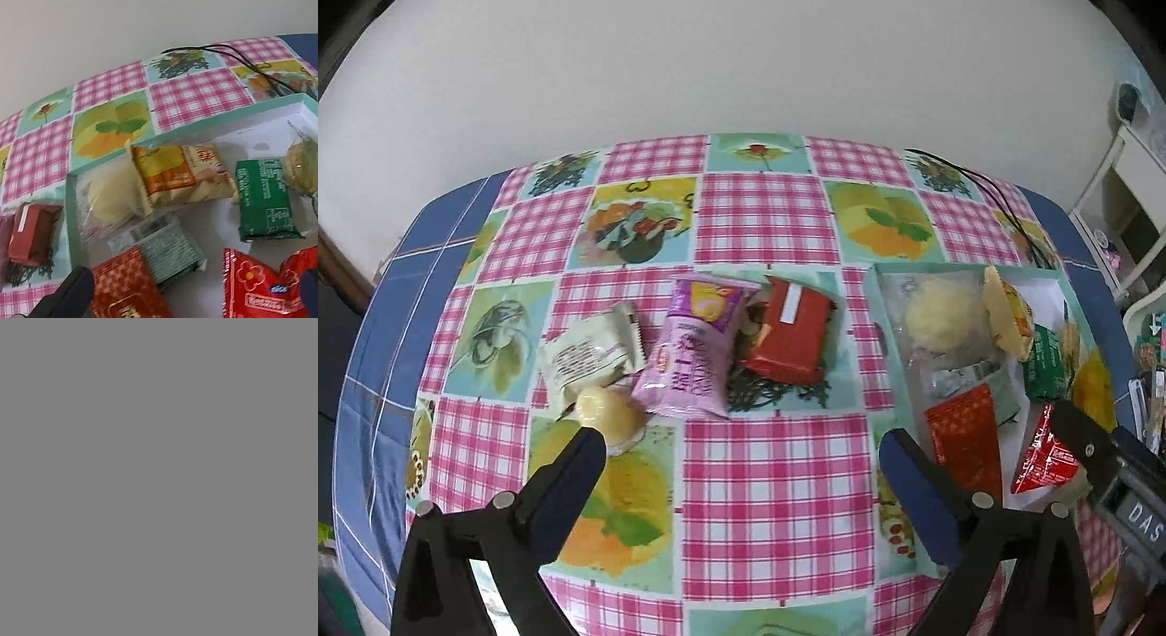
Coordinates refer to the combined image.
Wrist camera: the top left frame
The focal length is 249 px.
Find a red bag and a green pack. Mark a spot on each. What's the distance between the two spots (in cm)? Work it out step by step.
Red bag: at (263, 299), depth ≈ 14.7 cm
Green pack: at (265, 206), depth ≈ 19.5 cm
Gap across the image ≈ 6.0 cm
Depth gap = 19.5 - 14.7 = 4.8 cm
Straight-line distance = √(gap across the image² + depth gap²) = √(6.0² + 4.8²) = 7.7 cm
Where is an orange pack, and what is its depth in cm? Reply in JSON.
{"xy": [182, 173], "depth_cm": 18.8}
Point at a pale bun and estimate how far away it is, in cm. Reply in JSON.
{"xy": [110, 193], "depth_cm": 20.3}
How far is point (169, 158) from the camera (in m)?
0.19
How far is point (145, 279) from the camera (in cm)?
17.2
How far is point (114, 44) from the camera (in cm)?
34.8
